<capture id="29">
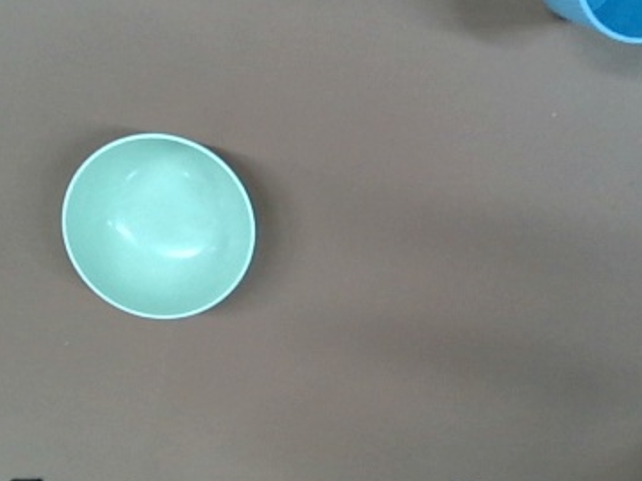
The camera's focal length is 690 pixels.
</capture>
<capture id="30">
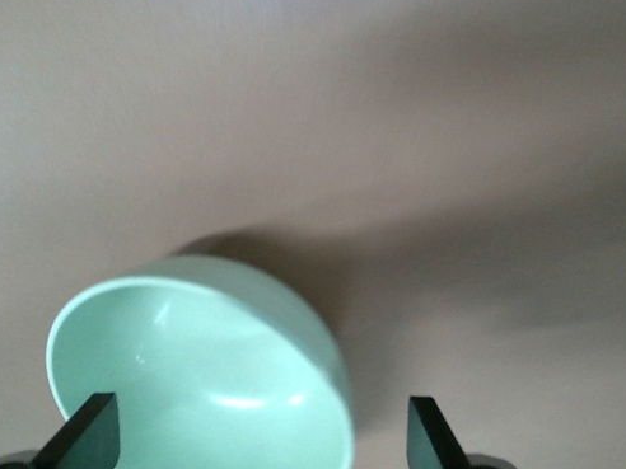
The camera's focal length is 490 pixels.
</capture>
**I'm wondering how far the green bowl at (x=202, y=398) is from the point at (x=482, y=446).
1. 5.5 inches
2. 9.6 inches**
1

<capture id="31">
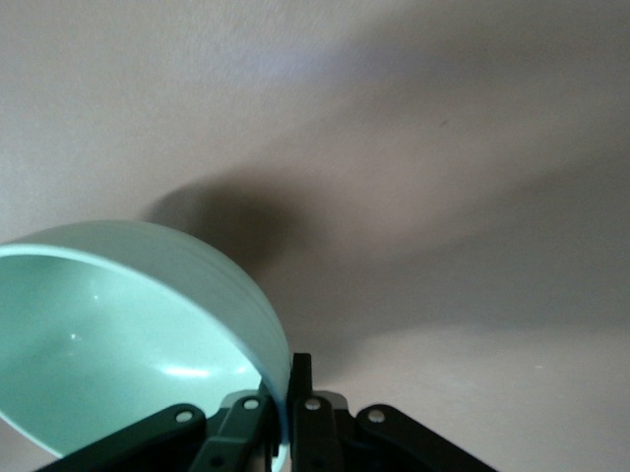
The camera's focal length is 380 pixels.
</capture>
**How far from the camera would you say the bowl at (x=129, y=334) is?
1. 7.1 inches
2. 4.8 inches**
1

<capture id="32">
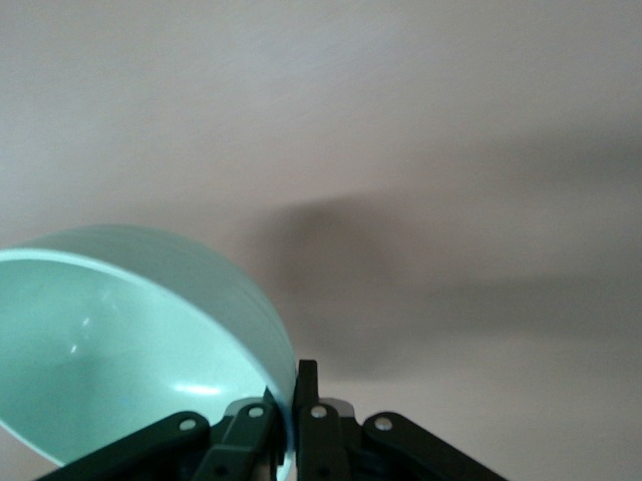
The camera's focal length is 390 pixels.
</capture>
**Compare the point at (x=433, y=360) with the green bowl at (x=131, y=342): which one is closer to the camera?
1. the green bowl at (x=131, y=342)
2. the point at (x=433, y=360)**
1

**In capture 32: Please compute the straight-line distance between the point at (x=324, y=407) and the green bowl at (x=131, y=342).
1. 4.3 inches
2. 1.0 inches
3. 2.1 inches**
1

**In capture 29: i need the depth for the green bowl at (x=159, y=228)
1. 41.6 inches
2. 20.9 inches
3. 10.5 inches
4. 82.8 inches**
2

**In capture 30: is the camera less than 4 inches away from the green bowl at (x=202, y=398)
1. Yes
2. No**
2

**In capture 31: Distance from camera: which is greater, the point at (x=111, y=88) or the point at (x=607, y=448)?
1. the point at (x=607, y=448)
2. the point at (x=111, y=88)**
1

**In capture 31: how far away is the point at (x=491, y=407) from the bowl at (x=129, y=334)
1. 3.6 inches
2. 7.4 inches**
2

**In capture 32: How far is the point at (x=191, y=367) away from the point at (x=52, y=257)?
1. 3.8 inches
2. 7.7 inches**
1

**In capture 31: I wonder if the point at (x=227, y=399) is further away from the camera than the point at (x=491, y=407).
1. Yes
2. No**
2

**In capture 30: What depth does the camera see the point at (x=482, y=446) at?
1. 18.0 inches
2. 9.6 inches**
2

